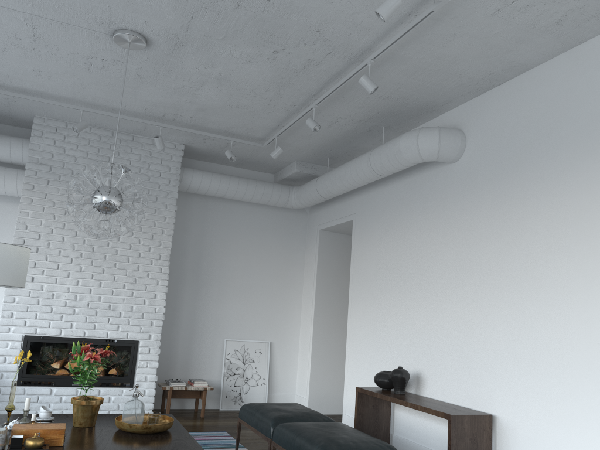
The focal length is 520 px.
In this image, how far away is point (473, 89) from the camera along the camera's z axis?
4.40m

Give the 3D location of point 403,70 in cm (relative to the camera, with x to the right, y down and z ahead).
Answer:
(83, -124, 417)

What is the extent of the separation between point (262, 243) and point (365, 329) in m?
2.17

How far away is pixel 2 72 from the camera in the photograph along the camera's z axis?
4.73 m

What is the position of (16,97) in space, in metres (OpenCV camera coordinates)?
(-2.90, -1.30, 5.30)

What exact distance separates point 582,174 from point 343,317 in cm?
422

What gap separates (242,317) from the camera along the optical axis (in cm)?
699

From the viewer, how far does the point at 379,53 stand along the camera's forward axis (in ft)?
12.3

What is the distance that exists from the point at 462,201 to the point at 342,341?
323 centimetres

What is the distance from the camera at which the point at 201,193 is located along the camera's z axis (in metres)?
6.64

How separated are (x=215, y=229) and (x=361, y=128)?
2588 mm

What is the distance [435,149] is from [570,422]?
235 cm

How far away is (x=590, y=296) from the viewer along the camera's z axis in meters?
3.28

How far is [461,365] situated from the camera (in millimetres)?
4262

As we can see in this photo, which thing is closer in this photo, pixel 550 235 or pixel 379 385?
pixel 550 235

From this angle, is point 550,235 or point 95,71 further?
point 95,71

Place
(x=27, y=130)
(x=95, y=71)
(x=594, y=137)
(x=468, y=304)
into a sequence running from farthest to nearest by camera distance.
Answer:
(x=27, y=130), (x=95, y=71), (x=468, y=304), (x=594, y=137)

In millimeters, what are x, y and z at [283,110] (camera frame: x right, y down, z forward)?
(-165, -1133, 5140)

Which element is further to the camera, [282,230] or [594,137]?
[282,230]

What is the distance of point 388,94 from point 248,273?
135 inches

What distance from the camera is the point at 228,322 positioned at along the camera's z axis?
6.90 m

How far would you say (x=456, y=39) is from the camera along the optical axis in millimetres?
3666

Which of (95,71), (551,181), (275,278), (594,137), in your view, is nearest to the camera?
(594,137)
